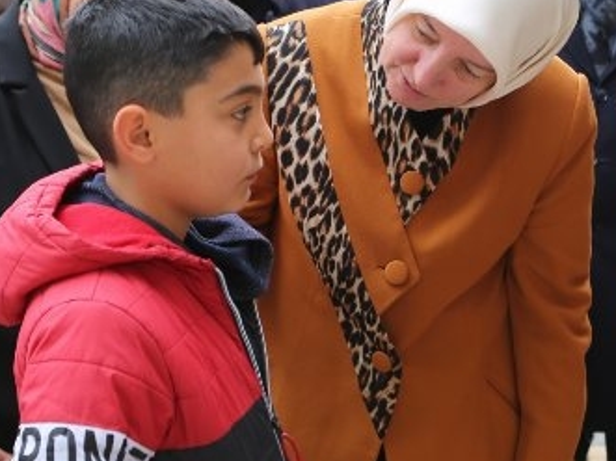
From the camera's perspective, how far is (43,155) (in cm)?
228

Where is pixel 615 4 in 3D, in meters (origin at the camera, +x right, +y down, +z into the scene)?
(0.68, -0.50, 2.86)

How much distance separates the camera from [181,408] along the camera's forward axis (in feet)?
5.26

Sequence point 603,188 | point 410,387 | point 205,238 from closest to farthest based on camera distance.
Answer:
point 205,238 → point 410,387 → point 603,188

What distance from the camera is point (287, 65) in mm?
2188

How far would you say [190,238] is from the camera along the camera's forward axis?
6.01 ft

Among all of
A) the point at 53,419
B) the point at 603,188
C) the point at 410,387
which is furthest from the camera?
the point at 603,188

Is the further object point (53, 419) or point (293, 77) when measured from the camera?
point (293, 77)

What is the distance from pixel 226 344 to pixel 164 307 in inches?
4.8

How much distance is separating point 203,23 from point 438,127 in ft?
1.90

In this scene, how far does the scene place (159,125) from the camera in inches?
64.6

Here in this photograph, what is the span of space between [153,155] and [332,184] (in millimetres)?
530

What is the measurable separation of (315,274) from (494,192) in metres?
0.33

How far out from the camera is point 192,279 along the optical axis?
67.0 inches

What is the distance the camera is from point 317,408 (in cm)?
222

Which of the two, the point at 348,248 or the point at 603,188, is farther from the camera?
the point at 603,188

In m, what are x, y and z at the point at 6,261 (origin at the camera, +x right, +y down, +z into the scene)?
(-0.36, 0.04, 1.64)

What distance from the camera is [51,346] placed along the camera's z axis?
1552 millimetres

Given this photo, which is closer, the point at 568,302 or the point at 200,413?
the point at 200,413

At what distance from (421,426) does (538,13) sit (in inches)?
28.8

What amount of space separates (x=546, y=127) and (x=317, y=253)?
0.43 meters

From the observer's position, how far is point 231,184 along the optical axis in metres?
1.67

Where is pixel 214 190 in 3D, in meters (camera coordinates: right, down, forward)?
(-0.12, -0.05, 1.67)
